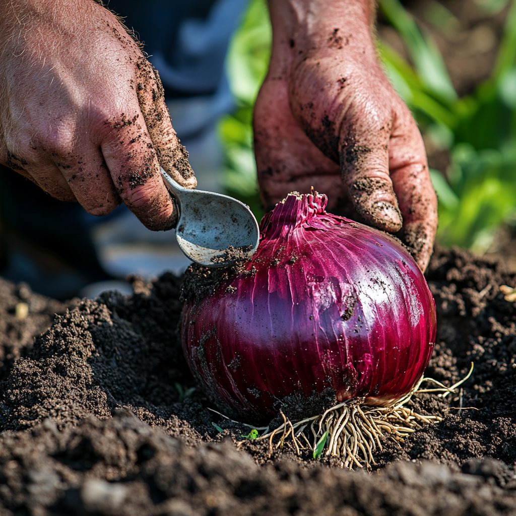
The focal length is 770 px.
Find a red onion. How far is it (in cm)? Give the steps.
Position in the image: (312, 316)
Edges: (186, 353), (427, 285)
Span in the image = √((427 - 186)² + (353 - 285)²) = 250 px
Actual span ≈ 10.8 cm
Distance = focal length · actual span / span in the image = 770 · 10.8 / 250 = 33.3 cm
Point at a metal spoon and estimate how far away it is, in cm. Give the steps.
Position in the image: (212, 224)
Edges: (161, 171), (250, 255)
Span in the image = √((250 - 161)² + (255 - 171)²) = 122 px
Actual span ≈ 5.7 cm
Distance = focal length · actual span / span in the image = 770 · 5.7 / 122 = 36.0 cm
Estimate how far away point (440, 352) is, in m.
0.393
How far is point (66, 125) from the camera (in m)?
0.338
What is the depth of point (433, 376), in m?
0.383
